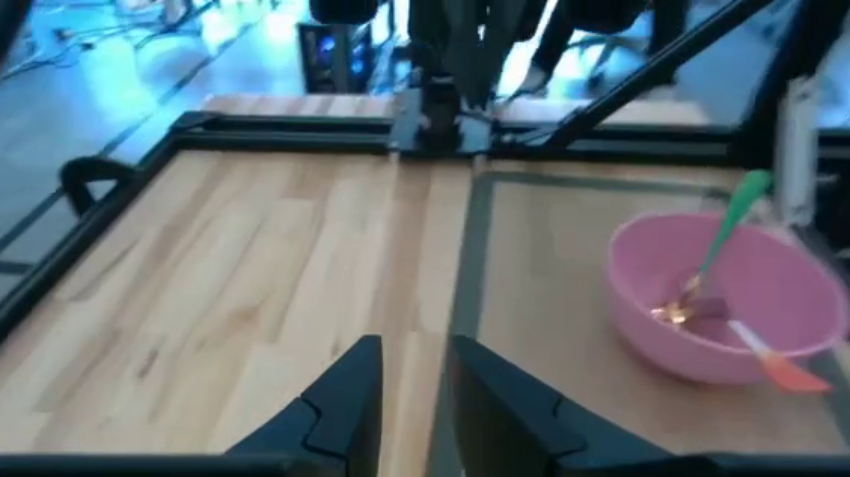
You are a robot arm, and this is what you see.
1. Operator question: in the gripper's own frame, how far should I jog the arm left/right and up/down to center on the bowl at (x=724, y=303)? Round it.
11in to the right, 4in down
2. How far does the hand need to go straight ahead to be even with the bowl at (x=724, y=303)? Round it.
11in
